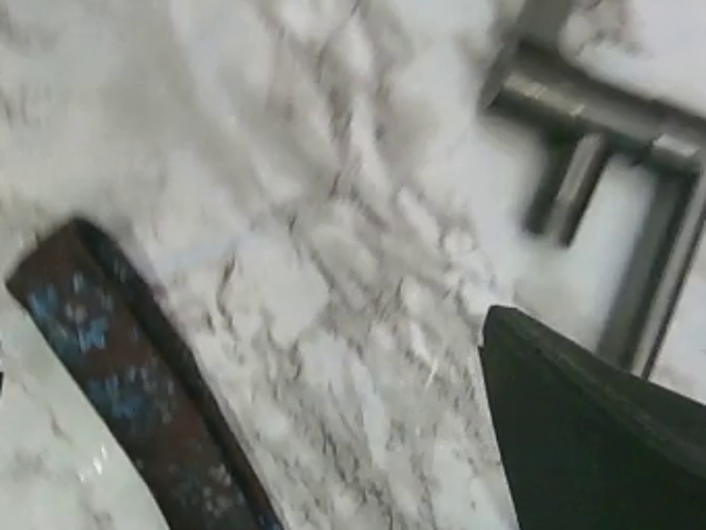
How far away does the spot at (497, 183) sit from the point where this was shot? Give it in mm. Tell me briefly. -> Roughly 314 mm from the viewpoint.
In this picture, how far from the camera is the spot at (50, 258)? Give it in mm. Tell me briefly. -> Roughly 281 mm.
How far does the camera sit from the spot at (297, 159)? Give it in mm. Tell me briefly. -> It's 306 mm away.
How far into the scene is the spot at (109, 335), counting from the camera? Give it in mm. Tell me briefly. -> The spot at (109, 335) sits about 286 mm away.
